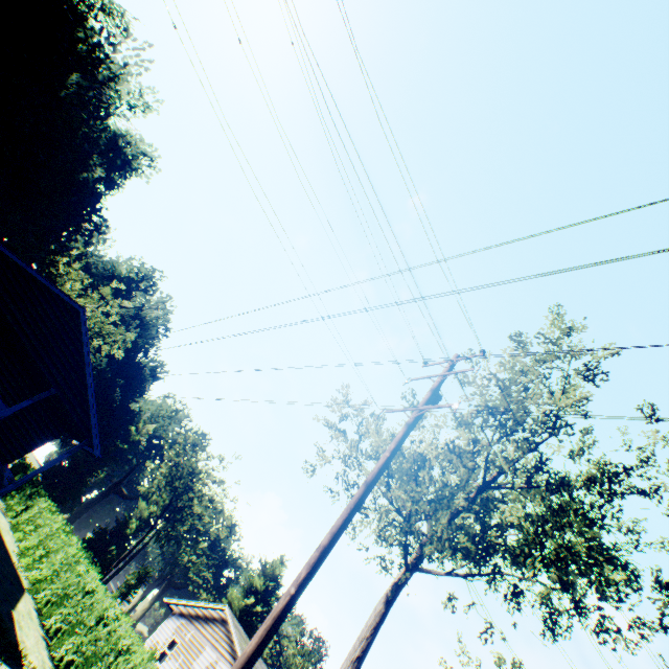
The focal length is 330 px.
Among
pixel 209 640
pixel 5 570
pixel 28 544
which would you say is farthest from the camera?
pixel 209 640

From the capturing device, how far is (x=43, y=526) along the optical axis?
22.4m

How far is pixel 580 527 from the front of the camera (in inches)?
593

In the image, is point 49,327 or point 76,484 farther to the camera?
point 76,484

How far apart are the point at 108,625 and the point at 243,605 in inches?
2330

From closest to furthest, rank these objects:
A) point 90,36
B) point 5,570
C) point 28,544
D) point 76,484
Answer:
point 5,570 → point 28,544 → point 90,36 → point 76,484

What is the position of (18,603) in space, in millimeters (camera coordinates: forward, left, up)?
(13500, 12762, -10863)

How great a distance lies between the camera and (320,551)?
5.67 meters

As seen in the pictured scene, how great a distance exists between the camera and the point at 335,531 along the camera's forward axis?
19.5 ft

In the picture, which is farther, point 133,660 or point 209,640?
point 209,640

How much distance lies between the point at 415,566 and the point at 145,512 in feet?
252

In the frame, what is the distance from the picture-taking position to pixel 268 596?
62.0 m

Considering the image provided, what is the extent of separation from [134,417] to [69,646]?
5196 cm

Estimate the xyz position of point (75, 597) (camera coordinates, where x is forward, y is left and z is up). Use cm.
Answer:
(1486, 1149, -1168)

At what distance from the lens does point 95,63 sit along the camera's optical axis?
3941 centimetres

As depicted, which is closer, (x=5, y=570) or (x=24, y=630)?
(x=24, y=630)

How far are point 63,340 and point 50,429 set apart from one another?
6426mm

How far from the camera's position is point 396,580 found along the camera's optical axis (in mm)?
13539

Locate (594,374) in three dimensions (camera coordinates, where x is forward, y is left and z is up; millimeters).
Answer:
(14766, -11466, -1776)

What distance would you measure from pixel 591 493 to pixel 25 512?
36.7m

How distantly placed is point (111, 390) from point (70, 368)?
153 ft

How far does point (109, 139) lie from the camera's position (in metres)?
49.8

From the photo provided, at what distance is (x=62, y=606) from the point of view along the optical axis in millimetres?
14719
